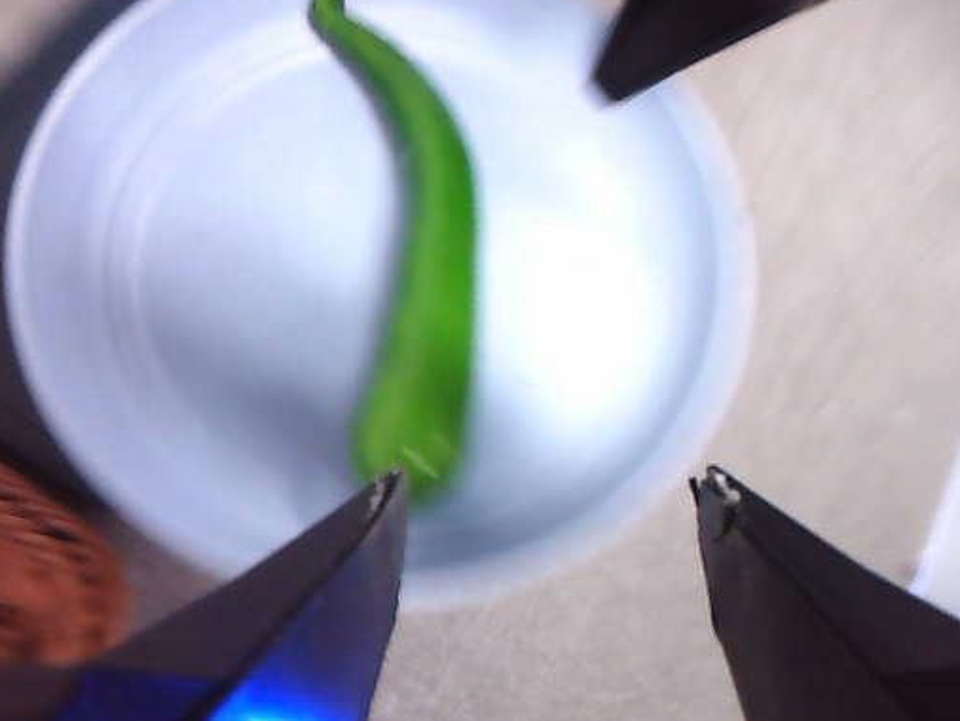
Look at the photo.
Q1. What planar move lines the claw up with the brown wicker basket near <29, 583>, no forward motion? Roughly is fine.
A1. Left 16 cm, down 10 cm.

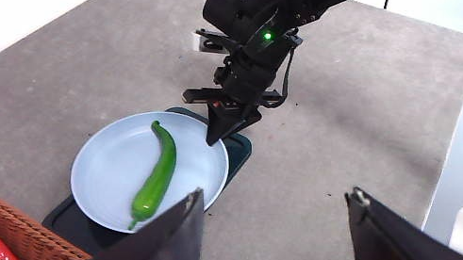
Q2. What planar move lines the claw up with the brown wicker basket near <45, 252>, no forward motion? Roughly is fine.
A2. Left 25 cm, down 23 cm.

